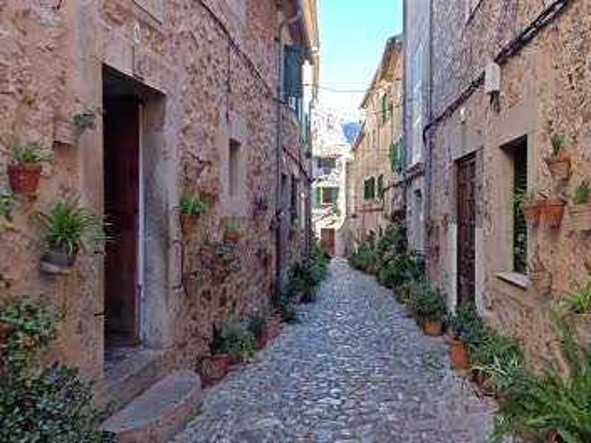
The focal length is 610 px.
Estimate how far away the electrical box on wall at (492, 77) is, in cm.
575.2
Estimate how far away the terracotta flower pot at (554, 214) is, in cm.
396.3
